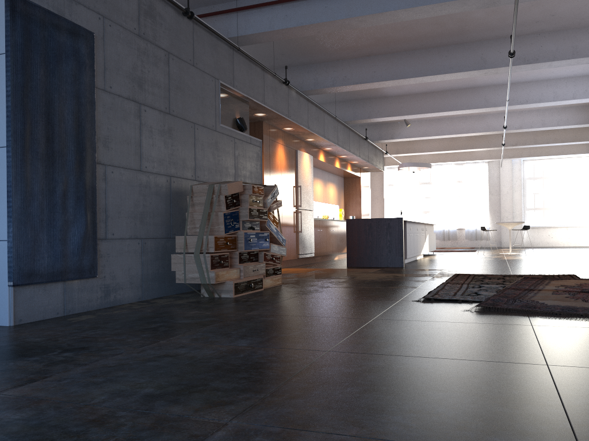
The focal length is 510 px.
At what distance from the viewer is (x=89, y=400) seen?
201 cm

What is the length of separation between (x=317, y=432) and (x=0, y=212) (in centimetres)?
331

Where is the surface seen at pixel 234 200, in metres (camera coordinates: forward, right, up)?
(5.69, -0.91, 0.35)

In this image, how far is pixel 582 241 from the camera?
2124 centimetres

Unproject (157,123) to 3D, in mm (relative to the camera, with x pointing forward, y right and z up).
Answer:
(5495, -1715, 1172)

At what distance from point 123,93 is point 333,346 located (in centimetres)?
352

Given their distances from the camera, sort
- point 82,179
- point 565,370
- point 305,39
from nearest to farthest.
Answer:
point 565,370, point 82,179, point 305,39

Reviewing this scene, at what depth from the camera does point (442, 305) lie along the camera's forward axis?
4521 millimetres

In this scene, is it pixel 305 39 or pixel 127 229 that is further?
pixel 305 39

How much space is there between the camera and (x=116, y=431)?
1.68m

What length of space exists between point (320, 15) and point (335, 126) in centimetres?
497

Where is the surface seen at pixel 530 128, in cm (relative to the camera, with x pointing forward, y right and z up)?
(1393, 584, 283)

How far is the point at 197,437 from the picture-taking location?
1.62m

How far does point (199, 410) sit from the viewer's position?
187cm

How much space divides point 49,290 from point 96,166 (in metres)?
1.18

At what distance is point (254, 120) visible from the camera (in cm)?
908

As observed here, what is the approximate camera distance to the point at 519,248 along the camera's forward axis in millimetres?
19441

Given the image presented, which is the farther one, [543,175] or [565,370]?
[543,175]

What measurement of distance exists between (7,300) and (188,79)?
3.36 m

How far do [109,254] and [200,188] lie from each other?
1.25 metres

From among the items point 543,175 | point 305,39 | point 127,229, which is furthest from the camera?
point 543,175

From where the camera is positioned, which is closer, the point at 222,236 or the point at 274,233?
the point at 222,236

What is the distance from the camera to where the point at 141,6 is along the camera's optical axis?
5285 mm
